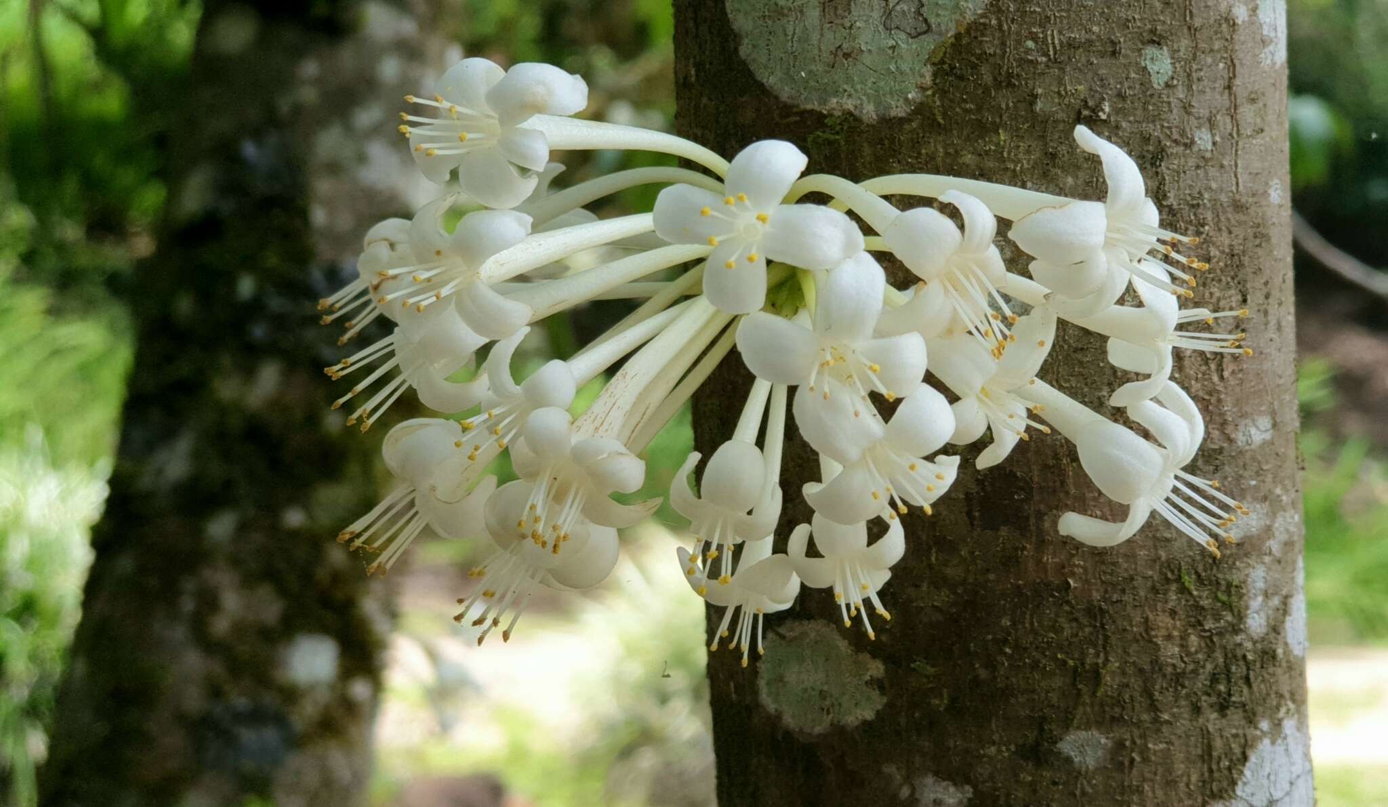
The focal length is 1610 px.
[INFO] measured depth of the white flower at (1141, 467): 20.1 centimetres
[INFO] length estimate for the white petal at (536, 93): 1.2 centimetres
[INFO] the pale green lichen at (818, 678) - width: 1.6 centimetres
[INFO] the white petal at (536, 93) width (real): 0.6 centimetres
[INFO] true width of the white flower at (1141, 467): 2.3 centimetres
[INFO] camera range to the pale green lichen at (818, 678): 23.5 centimetres
